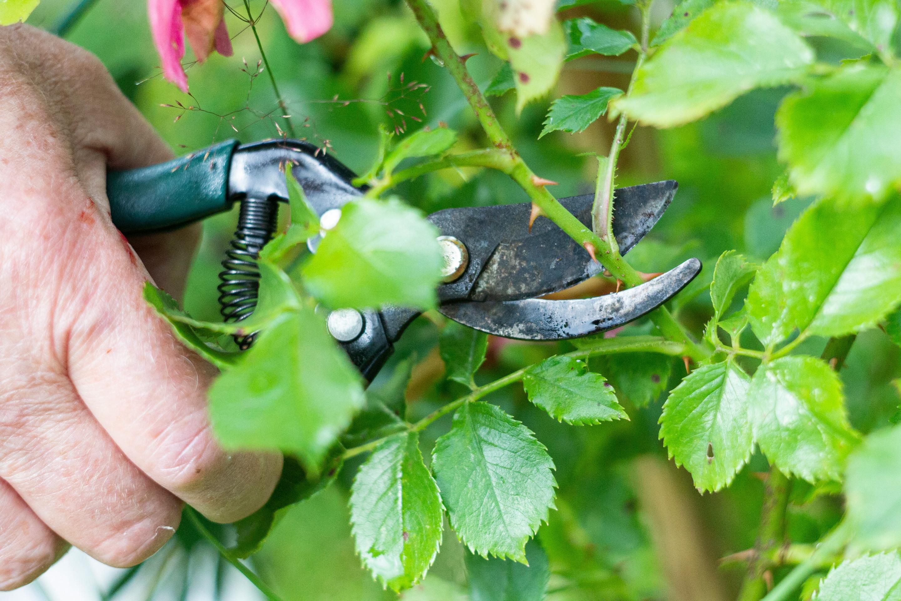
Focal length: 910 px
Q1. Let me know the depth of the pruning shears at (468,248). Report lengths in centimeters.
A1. 19.6 cm

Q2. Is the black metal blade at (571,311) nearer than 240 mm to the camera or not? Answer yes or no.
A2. Yes

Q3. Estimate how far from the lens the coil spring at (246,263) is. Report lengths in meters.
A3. 0.208 m

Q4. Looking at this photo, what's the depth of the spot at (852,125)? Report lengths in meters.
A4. 0.124 m

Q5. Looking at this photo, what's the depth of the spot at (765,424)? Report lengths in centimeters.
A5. 14.9 cm

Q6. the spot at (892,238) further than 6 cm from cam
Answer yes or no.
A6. Yes

